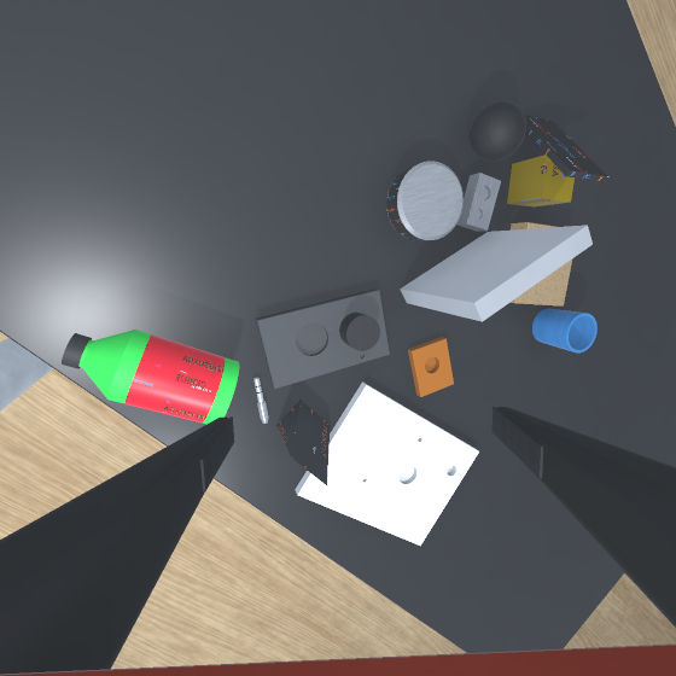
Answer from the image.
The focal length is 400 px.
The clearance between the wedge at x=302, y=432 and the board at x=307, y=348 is 0.028 meters.
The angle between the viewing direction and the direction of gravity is 23°.
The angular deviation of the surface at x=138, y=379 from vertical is 89°.
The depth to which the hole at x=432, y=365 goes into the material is 0.009 meters.
